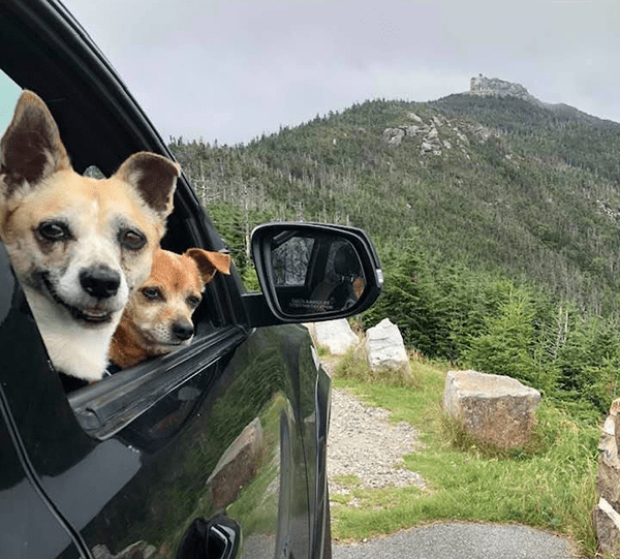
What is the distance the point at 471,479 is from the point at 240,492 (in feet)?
17.1

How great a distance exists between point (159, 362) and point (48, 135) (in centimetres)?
59

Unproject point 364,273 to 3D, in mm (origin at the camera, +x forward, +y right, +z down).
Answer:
(2100, 170, -19)

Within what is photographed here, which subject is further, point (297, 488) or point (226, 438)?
point (297, 488)

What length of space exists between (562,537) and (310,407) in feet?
11.3

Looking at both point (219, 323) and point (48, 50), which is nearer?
point (48, 50)

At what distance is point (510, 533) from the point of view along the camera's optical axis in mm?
4949

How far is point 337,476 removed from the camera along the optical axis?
644cm

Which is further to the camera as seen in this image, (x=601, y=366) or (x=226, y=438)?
(x=601, y=366)

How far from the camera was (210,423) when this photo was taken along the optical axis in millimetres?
1244

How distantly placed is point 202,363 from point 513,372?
13.8 metres

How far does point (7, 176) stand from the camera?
39.8 inches

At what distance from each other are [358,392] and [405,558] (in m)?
5.47

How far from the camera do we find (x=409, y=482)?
6.27m

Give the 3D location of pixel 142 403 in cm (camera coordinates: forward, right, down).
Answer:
(114, -29, 21)

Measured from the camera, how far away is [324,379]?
2754 millimetres

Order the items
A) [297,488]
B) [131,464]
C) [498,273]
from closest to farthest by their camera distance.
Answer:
[131,464] < [297,488] < [498,273]

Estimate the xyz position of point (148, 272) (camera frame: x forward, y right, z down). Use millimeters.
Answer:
(1309, -317, -14)

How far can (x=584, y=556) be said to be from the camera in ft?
14.7

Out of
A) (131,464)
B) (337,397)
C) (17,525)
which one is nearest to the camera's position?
(17,525)

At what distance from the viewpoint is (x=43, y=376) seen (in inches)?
31.4

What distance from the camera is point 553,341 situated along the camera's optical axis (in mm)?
24891

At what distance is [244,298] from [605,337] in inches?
974
